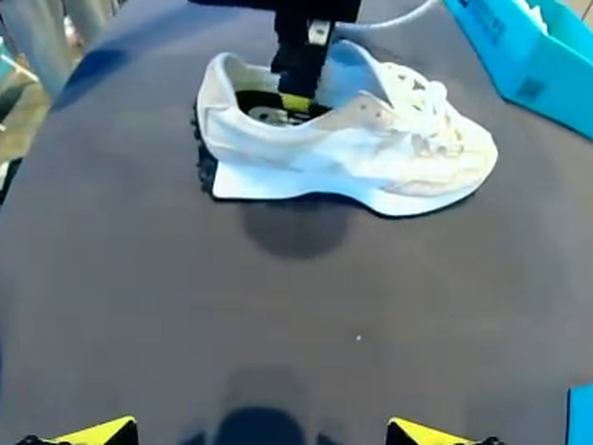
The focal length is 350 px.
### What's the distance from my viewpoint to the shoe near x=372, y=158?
approx. 27.2 cm

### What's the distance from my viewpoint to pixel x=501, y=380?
approx. 25.1 cm

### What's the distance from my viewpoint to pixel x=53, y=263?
approx. 27.4 cm

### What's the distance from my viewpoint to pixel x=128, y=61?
approx. 42.7 cm

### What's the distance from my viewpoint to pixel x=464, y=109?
approx. 41.4 cm

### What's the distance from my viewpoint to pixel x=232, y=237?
approx. 29.7 cm

